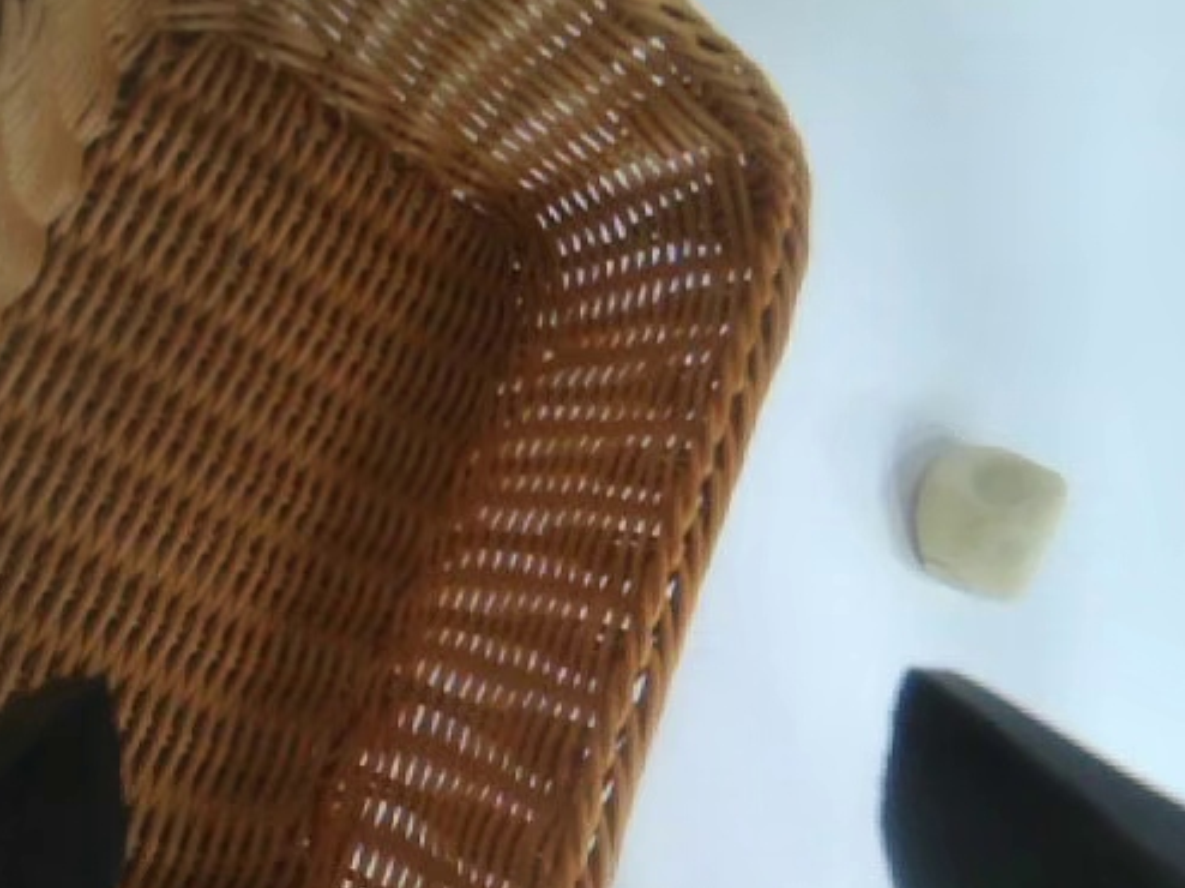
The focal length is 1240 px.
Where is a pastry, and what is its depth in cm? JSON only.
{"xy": [984, 519], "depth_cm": 48.2}
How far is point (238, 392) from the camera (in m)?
0.308
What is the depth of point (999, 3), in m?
0.535
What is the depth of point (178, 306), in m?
0.299
